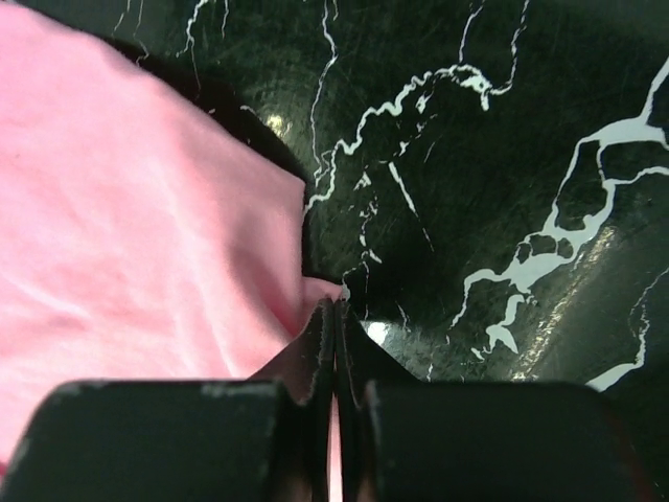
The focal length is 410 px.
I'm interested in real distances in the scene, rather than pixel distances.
Input: Give me the direct distance from the point at (36, 253) to the point at (352, 119). A rough figure will do.
Output: 149 millimeters.
Input: Which sits further from the lens, the point at (36, 253) or the point at (154, 61)?
Output: The point at (36, 253).
Input: From the camera, how far is the point at (614, 64)? A rough figure will do.
Output: 105 millimeters.
Input: which one closer to camera, the point at (429, 237) or the point at (143, 255)?
Output: The point at (429, 237).
Input: Check if the point at (352, 119) is closer to camera than the point at (46, 348).
Output: Yes.
